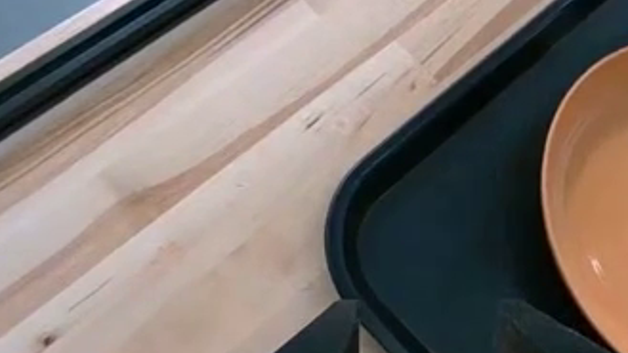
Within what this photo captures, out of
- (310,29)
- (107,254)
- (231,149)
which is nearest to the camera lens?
(107,254)

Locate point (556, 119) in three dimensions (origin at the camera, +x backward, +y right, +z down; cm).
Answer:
(-38.1, 15.4, -3.6)

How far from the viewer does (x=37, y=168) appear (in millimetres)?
380

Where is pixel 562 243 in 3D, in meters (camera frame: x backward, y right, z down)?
(-0.366, 0.153, 0.041)

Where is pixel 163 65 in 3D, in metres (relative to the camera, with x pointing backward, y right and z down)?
(-0.411, -0.094, -0.069)

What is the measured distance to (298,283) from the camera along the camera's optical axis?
36.5 cm

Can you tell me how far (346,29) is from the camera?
1.420 ft

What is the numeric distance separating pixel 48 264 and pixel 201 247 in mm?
84

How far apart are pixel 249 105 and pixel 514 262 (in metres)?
0.196

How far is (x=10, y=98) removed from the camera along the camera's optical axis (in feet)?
1.262

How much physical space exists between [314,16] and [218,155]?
0.121 metres

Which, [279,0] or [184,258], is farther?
[279,0]

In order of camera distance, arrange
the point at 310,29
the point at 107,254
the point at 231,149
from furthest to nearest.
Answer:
1. the point at 310,29
2. the point at 231,149
3. the point at 107,254

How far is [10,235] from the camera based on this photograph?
364 millimetres

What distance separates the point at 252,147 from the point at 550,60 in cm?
22.1

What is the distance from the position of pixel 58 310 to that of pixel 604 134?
357 millimetres

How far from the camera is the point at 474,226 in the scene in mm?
385

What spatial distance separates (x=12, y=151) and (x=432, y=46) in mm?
274

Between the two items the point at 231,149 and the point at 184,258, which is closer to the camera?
the point at 184,258

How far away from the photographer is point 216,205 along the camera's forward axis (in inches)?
14.95

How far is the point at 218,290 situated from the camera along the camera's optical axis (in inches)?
14.18

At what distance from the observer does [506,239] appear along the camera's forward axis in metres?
0.383

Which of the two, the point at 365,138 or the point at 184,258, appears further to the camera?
the point at 365,138
